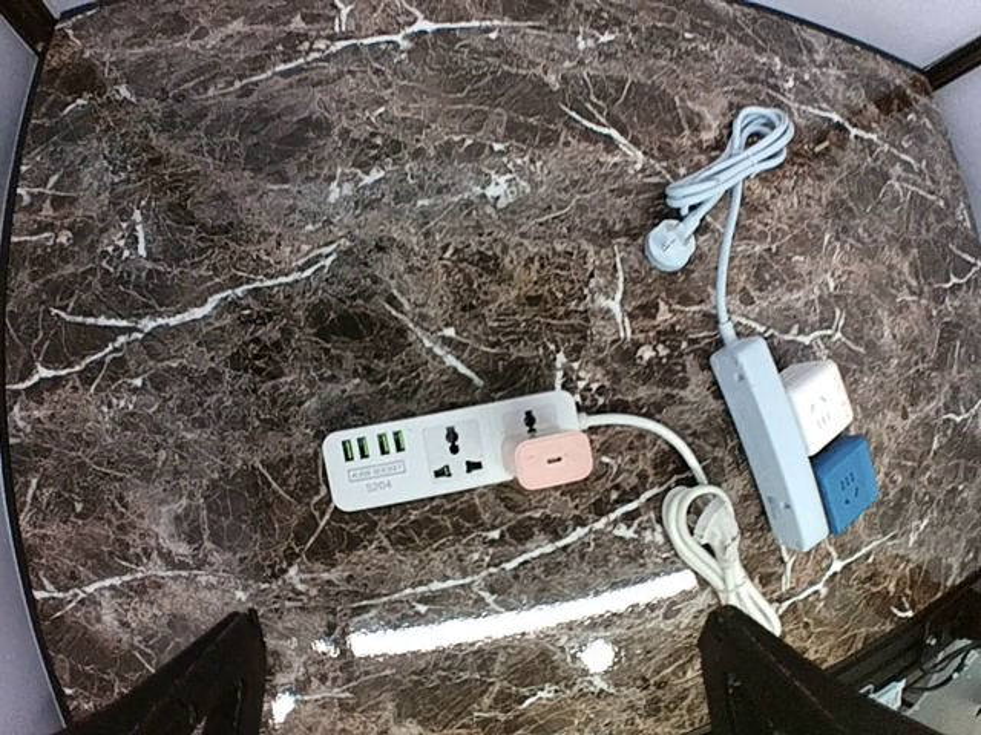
Is the blue cube socket farther from the gripper's fingertips than 30 inches, taking the shortest straight path? Format: JSON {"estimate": false}
In the wrist camera's frame, what's the left/right, up/down and forward/back translation from the blue cube socket at (843, 466) to the plug at (813, 383)? [inches] Use signs: + is right and up and forward. Format: JSON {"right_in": -1.3, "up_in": 2.5, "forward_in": 0.1}
